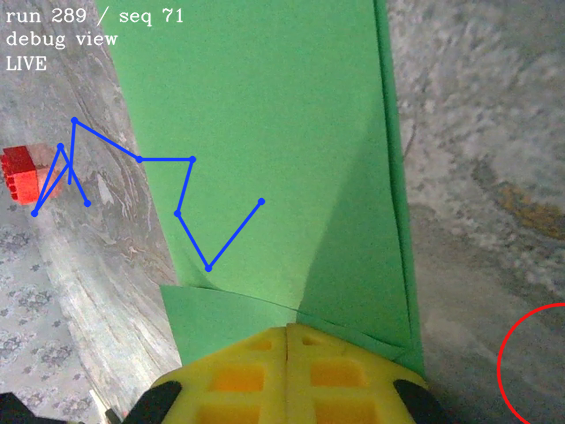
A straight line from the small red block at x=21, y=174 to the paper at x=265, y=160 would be 37 cm long.
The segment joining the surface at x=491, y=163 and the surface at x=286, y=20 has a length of 4 cm.
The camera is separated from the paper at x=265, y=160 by 8 cm.
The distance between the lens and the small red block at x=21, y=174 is 34 cm.
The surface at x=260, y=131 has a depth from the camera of 8 cm.
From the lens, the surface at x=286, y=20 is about 6 cm away.
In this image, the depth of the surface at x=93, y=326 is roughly 38 cm.
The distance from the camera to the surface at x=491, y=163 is 5 cm.
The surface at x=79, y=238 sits 28 cm from the camera.
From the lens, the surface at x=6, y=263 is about 59 cm away.
